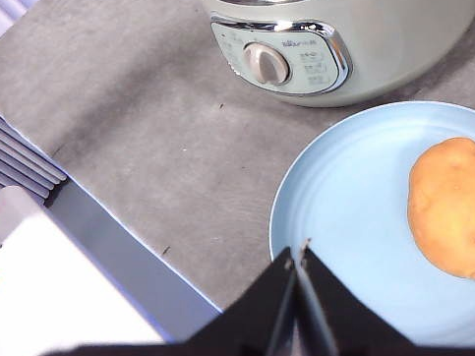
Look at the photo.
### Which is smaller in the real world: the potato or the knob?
The knob

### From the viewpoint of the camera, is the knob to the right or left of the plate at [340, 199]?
Left

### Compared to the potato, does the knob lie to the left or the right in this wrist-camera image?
Left

